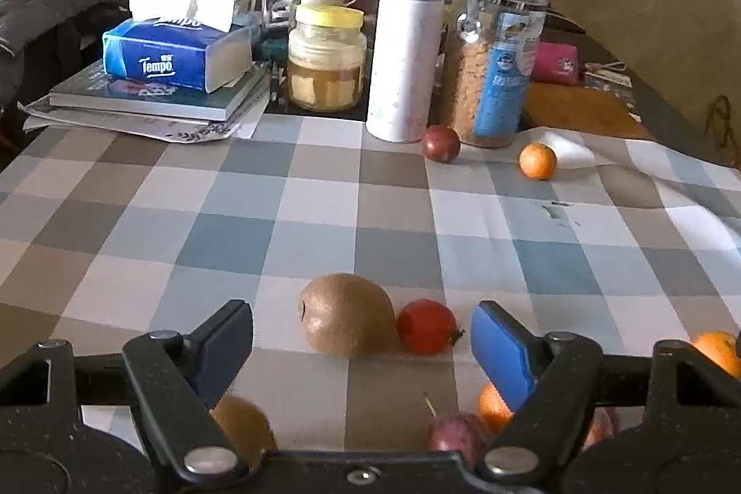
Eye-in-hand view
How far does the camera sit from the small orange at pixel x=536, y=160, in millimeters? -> The depth is 480 millimeters.
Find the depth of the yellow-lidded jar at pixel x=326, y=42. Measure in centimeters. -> Somewhere near 52.9 centimeters.
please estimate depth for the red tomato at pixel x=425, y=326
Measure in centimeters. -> The depth is 28.8 centimeters.
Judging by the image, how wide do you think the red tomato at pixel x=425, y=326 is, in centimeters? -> Probably around 3.4 centimeters.
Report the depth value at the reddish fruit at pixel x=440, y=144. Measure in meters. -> Around 0.484 meters.
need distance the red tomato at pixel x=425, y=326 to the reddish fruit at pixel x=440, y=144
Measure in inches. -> About 9.2 inches.
